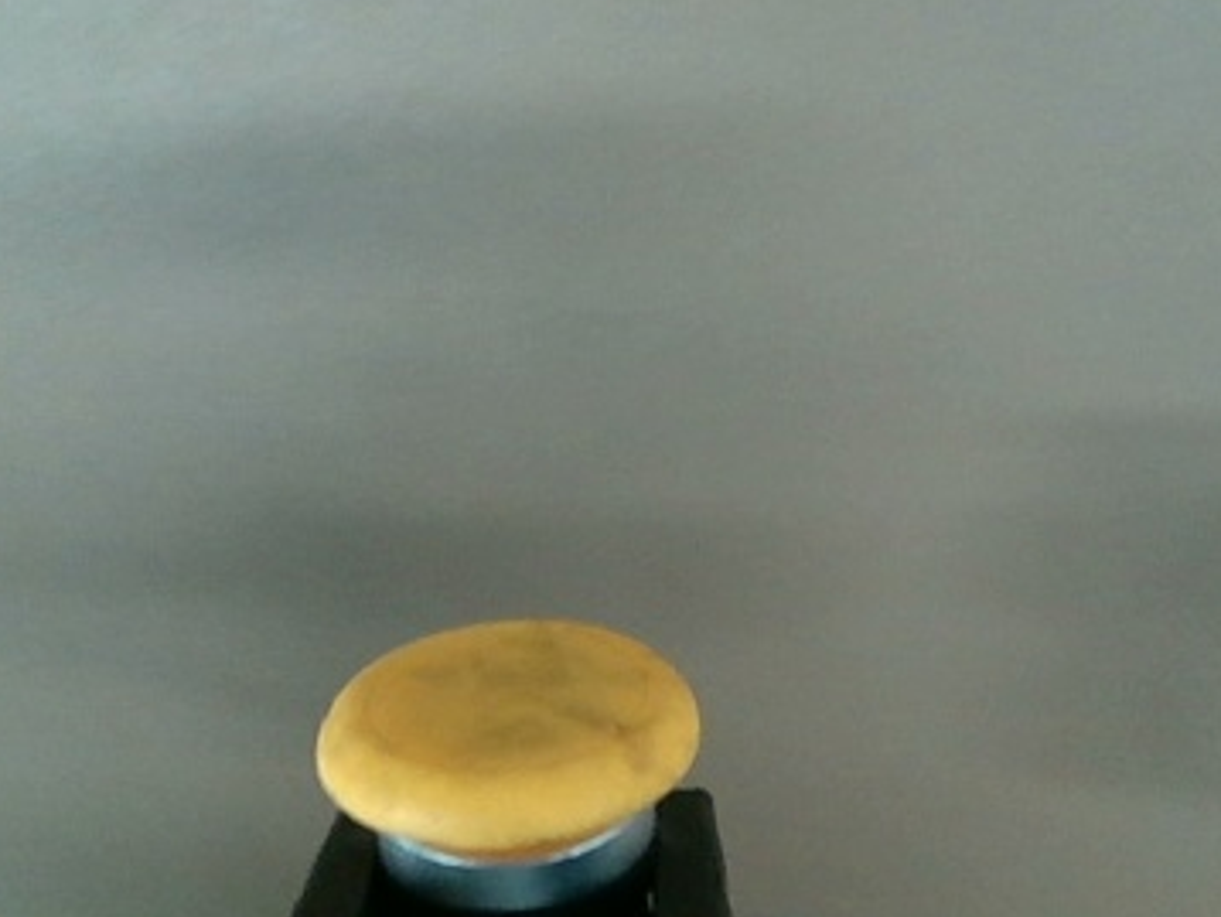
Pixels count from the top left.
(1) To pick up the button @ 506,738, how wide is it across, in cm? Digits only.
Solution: 4.0
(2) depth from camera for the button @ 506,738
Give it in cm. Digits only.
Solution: 13.6
